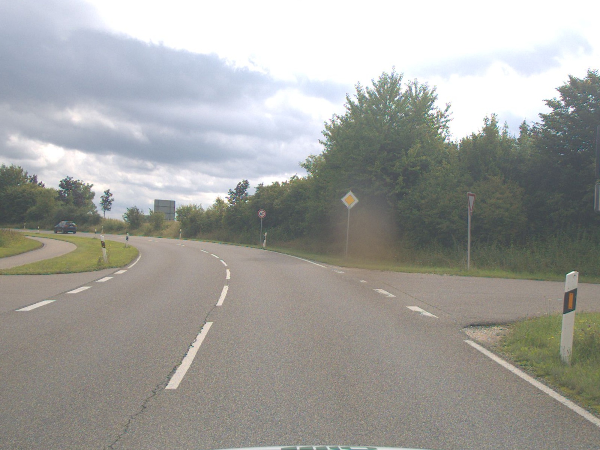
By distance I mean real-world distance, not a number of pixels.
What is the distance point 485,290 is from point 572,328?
6.33 metres

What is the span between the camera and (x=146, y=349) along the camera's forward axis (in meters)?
7.31

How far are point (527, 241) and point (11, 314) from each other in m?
21.8

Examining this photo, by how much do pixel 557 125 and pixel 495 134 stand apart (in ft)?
10.5

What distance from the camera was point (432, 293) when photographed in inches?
548

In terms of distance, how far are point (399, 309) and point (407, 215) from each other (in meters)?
19.0

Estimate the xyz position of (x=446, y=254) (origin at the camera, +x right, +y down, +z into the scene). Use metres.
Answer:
(6.42, 1.25, 26.64)

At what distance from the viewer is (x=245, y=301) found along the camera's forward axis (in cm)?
1219

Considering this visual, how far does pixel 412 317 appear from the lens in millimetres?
10043

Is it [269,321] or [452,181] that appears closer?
[269,321]

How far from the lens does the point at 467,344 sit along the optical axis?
7.86 metres

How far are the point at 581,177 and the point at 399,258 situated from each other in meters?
8.53

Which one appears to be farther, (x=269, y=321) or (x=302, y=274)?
(x=302, y=274)

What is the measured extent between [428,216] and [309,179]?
14040 mm

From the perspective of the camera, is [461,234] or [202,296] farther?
[461,234]

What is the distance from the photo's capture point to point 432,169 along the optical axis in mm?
30463

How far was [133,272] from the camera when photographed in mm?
20453

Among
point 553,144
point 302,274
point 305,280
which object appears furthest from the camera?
point 553,144

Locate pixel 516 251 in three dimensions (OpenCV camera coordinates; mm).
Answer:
(8679, 1016, 24359)

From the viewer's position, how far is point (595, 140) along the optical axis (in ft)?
85.0

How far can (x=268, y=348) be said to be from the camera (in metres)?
7.53

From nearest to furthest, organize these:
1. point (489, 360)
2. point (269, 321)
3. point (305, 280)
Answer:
point (489, 360) < point (269, 321) < point (305, 280)

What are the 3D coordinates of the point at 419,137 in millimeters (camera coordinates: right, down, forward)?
(6445, -4513, 32561)
